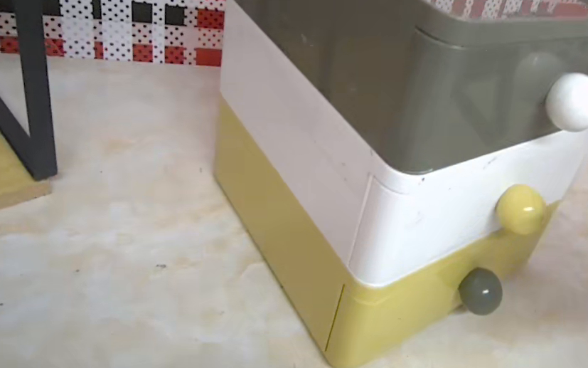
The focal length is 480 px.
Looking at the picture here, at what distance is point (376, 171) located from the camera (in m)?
0.22

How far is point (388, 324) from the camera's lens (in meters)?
0.28

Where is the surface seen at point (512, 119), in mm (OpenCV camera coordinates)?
(109, -30, 221)

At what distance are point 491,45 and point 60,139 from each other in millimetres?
353

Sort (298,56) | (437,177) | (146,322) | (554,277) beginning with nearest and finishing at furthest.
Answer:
(437,177), (298,56), (146,322), (554,277)

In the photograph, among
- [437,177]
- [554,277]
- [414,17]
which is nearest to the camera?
[414,17]

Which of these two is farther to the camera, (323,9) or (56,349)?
(56,349)

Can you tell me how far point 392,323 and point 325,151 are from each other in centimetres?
10.5

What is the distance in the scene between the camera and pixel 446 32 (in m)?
0.17

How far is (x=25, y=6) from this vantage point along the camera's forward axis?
301mm

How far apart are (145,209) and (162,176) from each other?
36mm

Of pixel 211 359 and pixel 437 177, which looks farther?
pixel 211 359

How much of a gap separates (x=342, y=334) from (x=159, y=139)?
24.3cm

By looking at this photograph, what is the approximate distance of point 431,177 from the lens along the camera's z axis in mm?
214

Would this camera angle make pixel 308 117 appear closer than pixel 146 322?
Yes

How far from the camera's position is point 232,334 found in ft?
1.03

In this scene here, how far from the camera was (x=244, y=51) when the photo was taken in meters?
0.32

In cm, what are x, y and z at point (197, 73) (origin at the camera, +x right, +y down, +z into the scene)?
(-9.4, -10.9, 53.0)

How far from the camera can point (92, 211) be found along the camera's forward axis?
37.6 cm

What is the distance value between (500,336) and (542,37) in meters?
0.22

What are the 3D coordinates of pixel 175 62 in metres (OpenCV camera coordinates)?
(-0.125, -0.129, 0.577)

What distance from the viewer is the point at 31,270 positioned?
335 mm

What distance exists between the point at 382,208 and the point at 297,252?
0.10 m
